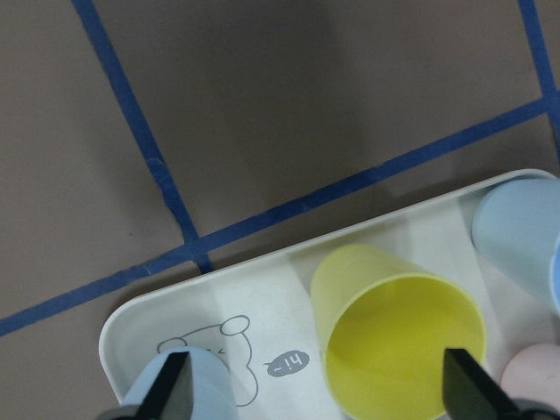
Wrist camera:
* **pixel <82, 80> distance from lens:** 21 cm
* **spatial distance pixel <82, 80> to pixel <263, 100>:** 9 cm
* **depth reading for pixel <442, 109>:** 24 cm
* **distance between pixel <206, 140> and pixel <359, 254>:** 10 cm
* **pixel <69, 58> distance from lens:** 21 cm
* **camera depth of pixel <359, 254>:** 22 cm
